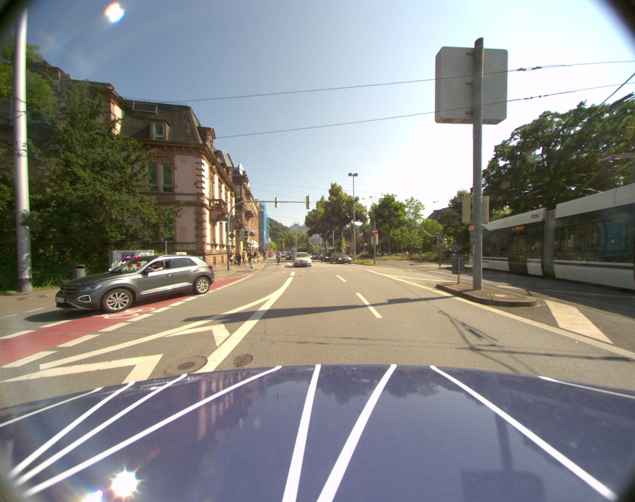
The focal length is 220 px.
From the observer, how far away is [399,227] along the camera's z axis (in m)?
47.1

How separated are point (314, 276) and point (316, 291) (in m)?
4.20

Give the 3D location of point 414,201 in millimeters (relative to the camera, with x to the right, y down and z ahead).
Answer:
(30162, -16333, 70496)

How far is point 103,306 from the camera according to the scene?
19.3ft

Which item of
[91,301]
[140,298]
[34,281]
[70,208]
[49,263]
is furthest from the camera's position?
[70,208]

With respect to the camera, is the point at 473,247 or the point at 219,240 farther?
the point at 219,240

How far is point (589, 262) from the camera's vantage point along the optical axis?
28.4 feet

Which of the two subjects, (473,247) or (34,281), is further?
(34,281)

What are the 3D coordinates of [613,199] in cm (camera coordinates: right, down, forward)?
(1028, -189, 777)

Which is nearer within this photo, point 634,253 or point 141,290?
point 141,290

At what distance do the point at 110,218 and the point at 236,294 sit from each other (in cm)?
729

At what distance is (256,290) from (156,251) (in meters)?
12.7

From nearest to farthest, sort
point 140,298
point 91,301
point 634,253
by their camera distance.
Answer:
1. point 91,301
2. point 140,298
3. point 634,253

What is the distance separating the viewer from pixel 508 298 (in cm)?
815

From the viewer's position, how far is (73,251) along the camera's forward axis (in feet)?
36.7

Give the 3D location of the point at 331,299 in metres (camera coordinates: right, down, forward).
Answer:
(0.46, 1.71, 8.34)

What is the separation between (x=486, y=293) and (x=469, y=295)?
1684 millimetres

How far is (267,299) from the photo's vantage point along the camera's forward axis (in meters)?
7.89

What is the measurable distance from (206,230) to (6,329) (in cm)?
1360

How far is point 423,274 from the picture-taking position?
1703 centimetres

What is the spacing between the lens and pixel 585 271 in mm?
8772

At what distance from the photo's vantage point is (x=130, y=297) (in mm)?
6544

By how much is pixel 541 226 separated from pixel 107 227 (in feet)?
70.7
